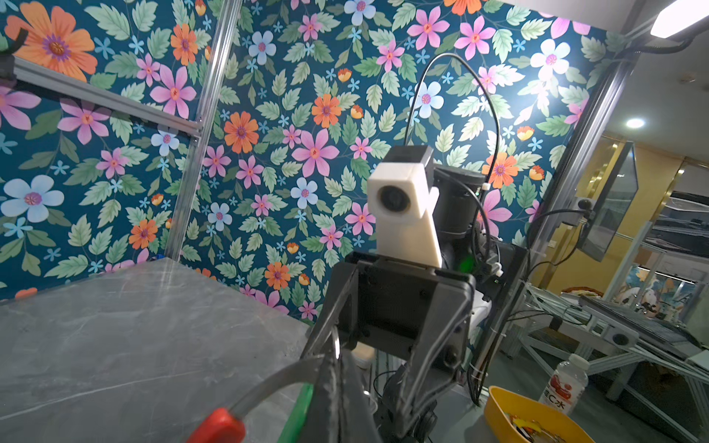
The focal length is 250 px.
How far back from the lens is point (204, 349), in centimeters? 52.1 cm
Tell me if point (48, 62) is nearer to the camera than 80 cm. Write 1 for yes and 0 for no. 1
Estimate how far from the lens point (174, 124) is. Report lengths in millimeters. 674 mm
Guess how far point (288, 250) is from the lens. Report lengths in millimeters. 796 mm
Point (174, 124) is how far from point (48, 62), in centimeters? 25.3 cm
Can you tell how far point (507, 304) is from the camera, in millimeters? 665 mm
